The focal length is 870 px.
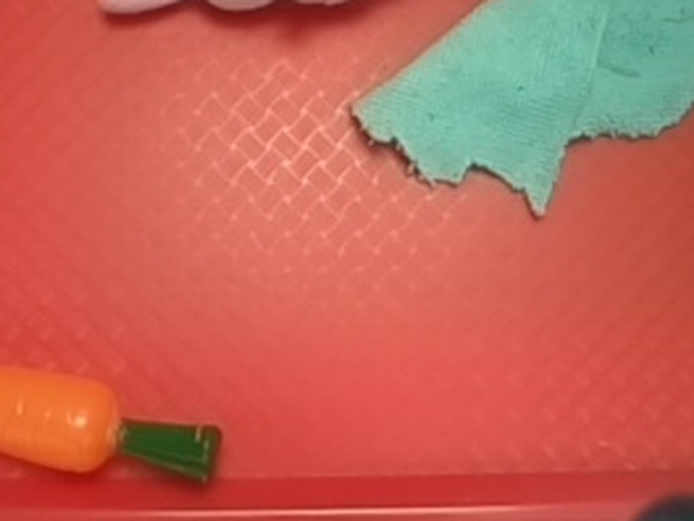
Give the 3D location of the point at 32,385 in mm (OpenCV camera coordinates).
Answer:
(-94, 37, 254)

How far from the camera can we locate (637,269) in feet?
0.951

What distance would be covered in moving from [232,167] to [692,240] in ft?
0.506

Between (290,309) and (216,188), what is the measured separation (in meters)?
0.046

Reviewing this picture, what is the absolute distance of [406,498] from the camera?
10.40 inches

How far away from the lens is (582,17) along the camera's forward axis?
11.31 inches

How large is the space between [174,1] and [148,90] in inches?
1.17

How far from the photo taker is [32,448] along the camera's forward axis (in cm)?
25.0

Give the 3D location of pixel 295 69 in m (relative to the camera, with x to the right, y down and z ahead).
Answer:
(-0.017, -0.063, 0.289)

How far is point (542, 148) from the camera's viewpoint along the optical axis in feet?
0.945

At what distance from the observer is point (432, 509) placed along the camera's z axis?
0.261 metres

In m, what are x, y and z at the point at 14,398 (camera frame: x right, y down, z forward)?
(-0.099, 0.041, 0.252)

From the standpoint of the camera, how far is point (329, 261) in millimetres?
282

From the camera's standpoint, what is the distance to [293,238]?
0.282m

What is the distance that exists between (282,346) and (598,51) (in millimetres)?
142

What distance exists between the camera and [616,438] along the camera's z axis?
283 mm

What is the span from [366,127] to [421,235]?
0.039 m

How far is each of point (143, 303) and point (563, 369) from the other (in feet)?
0.452
